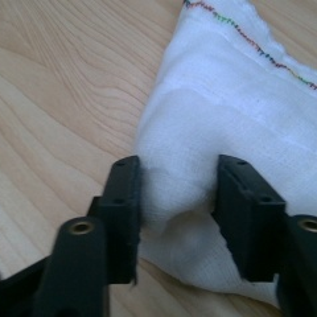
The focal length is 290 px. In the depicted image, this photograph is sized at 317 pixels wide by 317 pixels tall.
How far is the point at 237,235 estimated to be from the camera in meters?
0.08

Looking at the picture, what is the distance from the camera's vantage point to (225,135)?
0.354 ft

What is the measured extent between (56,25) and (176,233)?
0.17 meters

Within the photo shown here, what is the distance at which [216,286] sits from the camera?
0.345 feet

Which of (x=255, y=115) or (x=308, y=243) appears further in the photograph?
(x=255, y=115)

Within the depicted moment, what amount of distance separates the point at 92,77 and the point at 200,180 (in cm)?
10.7

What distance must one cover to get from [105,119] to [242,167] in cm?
8.9

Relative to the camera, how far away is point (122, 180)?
8.2 centimetres

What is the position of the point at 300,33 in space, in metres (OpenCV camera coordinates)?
(0.101, -0.089, 0.204)

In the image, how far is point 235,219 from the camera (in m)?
0.08

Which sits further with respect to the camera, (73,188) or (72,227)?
(73,188)

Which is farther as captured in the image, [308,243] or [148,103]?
[148,103]

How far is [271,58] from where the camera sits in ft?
0.58

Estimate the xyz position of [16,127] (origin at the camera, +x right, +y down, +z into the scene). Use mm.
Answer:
(-75, -16, 150)

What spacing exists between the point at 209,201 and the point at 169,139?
0.086 feet

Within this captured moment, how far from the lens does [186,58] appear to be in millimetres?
145

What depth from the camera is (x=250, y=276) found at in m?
0.07
